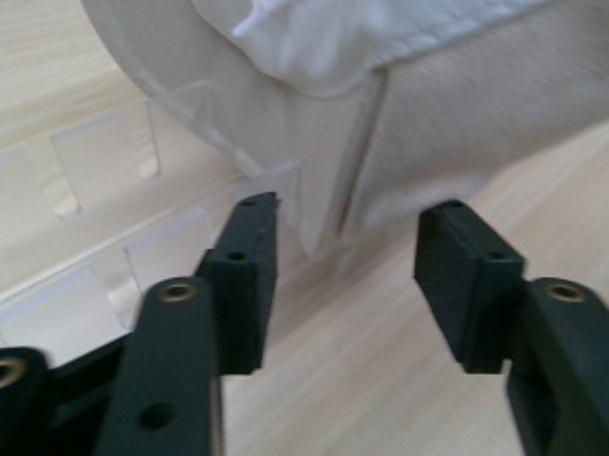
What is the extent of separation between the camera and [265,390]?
0.173 meters

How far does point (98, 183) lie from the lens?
0.621ft

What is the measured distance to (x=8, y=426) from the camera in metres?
0.052

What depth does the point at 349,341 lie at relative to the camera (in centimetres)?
18.8

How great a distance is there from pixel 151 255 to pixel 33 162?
0.511 ft

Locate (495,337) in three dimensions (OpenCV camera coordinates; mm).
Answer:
(40, 23, 84)

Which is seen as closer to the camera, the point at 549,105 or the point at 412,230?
the point at 549,105

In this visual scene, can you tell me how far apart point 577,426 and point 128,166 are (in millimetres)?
191

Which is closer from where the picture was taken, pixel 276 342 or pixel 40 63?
pixel 276 342

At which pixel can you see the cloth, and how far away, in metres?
[507,105], 0.100 metres

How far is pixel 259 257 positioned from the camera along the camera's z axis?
8.3 centimetres

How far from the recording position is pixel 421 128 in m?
0.104

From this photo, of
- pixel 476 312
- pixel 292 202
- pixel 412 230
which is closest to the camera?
pixel 476 312

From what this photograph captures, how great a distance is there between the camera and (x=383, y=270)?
0.691 ft

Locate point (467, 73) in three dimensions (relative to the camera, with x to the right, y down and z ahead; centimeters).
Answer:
(3.9, -3.7, 9.6)

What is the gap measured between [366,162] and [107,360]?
0.252 feet

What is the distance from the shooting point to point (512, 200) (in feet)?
0.802
